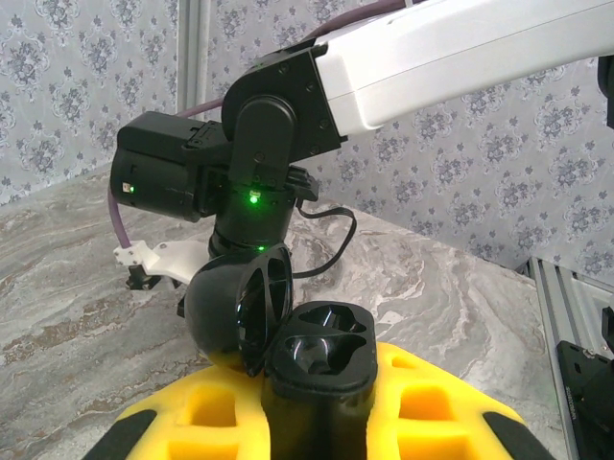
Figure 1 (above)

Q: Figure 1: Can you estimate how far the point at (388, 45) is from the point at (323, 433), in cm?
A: 17.8 cm
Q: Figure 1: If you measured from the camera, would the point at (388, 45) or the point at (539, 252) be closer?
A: The point at (388, 45)
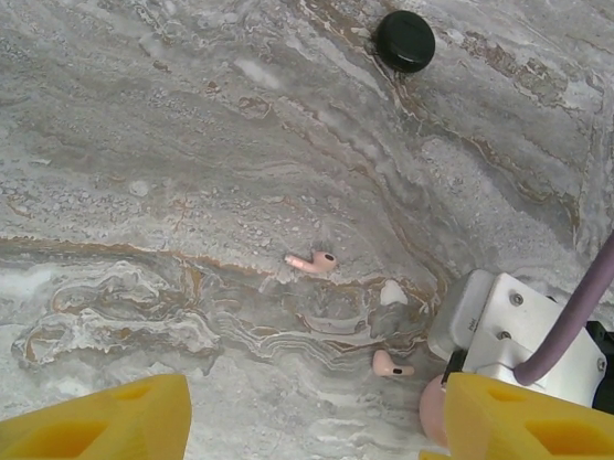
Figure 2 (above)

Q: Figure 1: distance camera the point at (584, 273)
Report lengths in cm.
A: 65.6 cm
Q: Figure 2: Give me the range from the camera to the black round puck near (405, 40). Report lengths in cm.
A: 32.9 cm
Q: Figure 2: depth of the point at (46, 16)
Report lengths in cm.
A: 25.7 cm
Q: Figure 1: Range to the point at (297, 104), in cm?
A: 20.1 cm
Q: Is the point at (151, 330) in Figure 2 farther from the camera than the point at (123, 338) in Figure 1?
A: No
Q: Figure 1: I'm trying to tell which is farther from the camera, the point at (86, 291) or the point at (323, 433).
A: The point at (86, 291)
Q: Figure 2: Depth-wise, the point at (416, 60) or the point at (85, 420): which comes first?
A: The point at (85, 420)
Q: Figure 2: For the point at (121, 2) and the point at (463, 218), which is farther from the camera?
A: The point at (463, 218)
